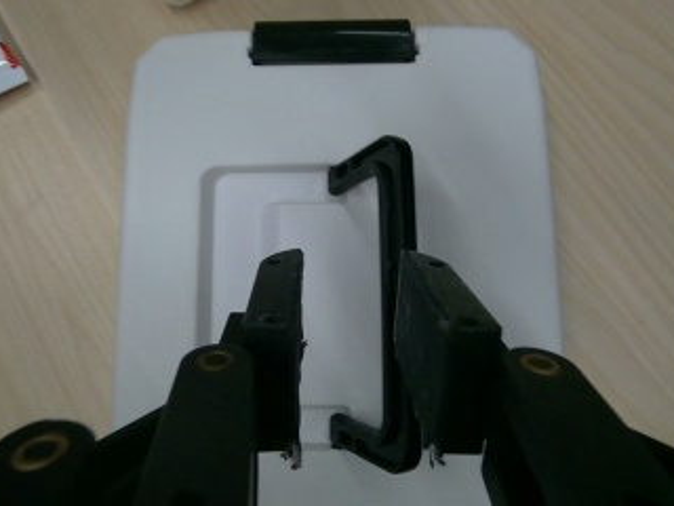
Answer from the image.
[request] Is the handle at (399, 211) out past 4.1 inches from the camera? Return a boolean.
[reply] True
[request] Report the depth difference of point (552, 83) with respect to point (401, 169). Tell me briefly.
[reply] Relative to the camera, point (552, 83) is deeper than point (401, 169) by 3.4 inches.
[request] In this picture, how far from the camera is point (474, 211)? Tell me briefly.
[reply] Seen from the camera, point (474, 211) lies at a depth of 8.1 inches.
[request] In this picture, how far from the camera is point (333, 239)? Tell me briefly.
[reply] Point (333, 239) lies at roughly 8.0 inches from the camera.
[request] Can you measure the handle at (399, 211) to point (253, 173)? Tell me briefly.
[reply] The actual distance between the handle at (399, 211) and point (253, 173) is close to 3.6 inches.
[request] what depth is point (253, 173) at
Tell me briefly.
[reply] Along the camera's viewing axis, point (253, 173) is 8.1 inches out.
